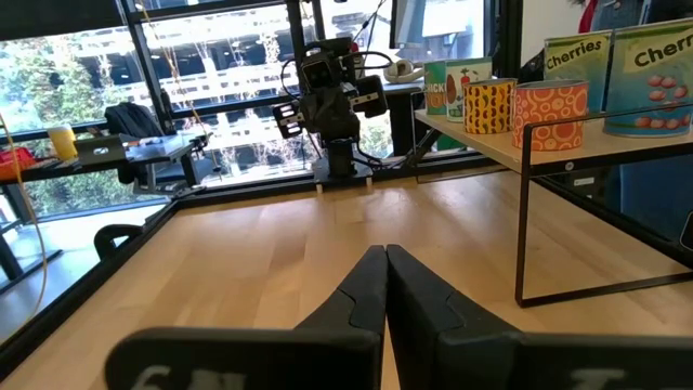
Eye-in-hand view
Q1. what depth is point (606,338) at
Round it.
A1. 3 centimeters.

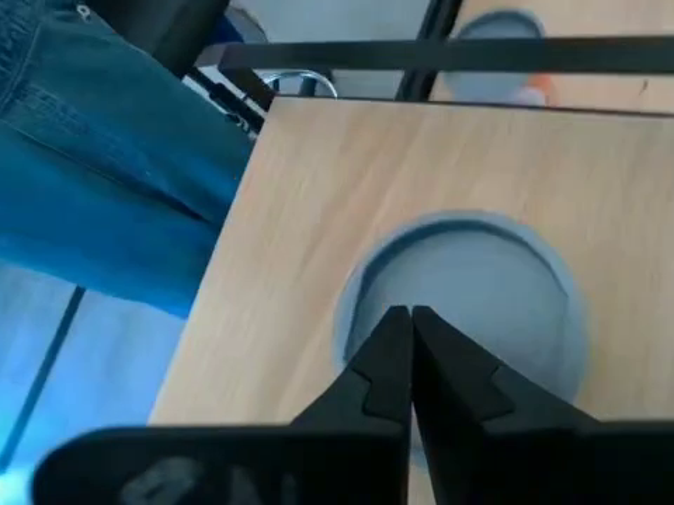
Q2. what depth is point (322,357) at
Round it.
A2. 17 centimeters.

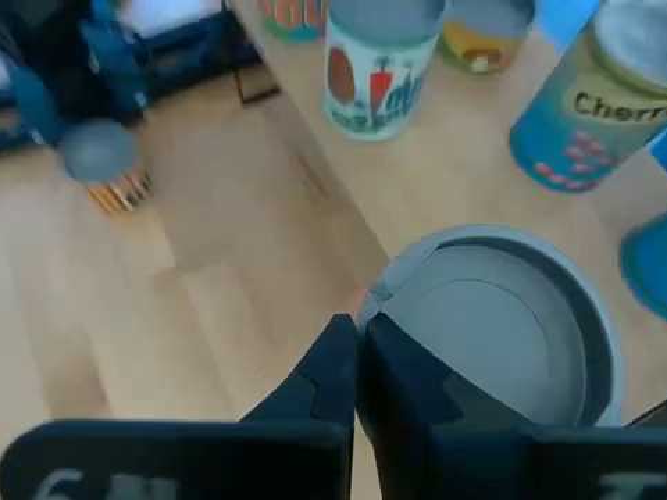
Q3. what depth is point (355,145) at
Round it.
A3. 30 centimeters.

